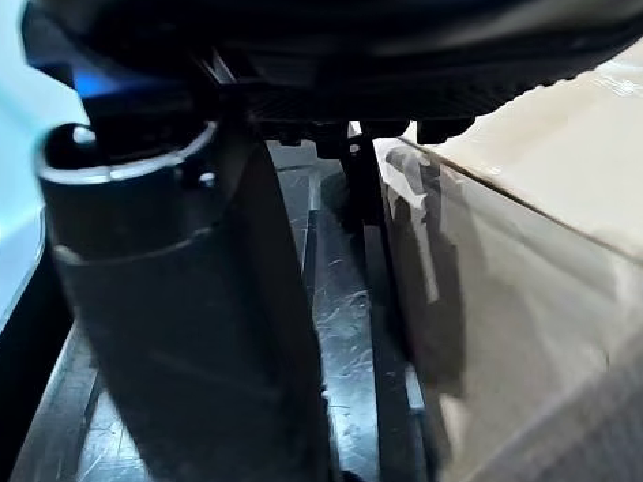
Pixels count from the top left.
Depth comparison of the spot at x=304, y=386 and the spot at x=627, y=469: the farther is the spot at x=627, y=469.
The distance of the spot at x=627, y=469 from the spot at x=304, y=386 is about 8.2 centimeters.
In this image, the depth of the spot at x=249, y=105 is roughly 6.0 centimeters.
